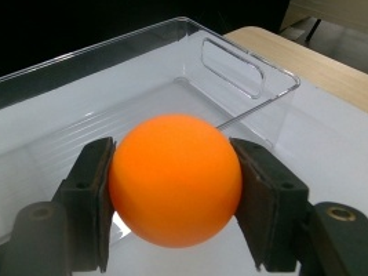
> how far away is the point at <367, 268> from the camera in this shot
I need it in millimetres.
55 mm
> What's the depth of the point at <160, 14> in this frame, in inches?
32.7 in
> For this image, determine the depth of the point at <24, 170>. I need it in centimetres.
26.8 cm
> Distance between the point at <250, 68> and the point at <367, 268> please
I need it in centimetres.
24.2 cm
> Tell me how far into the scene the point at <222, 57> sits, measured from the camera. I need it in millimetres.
305 mm
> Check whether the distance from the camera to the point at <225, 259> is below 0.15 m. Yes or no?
No
